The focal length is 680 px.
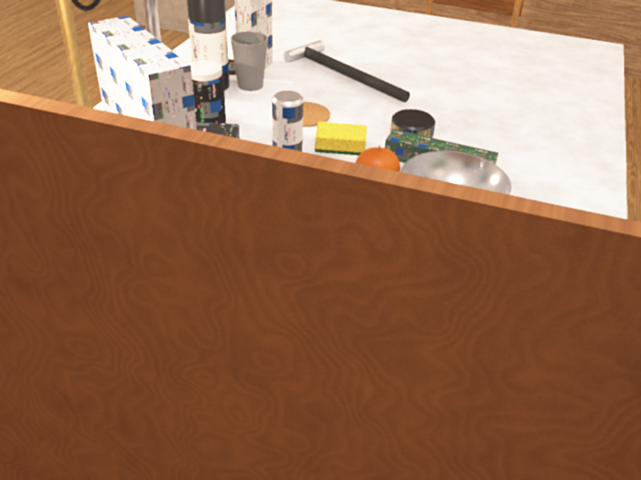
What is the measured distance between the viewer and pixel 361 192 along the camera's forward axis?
544 mm

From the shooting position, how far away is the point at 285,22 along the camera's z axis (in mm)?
1791

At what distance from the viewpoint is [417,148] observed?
121.5cm

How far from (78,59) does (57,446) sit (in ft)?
1.853

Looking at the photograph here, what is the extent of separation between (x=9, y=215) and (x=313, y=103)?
0.812 metres

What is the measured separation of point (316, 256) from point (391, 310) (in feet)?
0.271

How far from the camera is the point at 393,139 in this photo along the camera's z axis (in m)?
1.231

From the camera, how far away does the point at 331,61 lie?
5.059 ft

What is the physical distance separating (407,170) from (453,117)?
12.07 inches

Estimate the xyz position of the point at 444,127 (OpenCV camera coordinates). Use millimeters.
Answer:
(247, -226, 1358)

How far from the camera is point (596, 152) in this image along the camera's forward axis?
129.7 cm

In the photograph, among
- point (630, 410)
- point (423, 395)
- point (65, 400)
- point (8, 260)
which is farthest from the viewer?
point (65, 400)

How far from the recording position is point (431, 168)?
117.9cm

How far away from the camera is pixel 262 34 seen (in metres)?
1.434

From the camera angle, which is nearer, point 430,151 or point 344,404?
point 344,404

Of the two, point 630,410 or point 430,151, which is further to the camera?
point 430,151

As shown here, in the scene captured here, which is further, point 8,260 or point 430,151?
point 430,151

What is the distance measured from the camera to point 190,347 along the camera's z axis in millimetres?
734

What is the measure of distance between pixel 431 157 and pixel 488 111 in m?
0.314

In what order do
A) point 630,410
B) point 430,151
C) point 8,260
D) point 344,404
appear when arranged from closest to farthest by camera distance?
point 630,410 → point 344,404 → point 8,260 → point 430,151

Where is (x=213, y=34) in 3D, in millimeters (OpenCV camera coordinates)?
(-215, -412, 1369)

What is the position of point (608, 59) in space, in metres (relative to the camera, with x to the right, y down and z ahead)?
(0.705, -0.443, 1.666)

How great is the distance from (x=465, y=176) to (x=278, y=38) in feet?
2.440
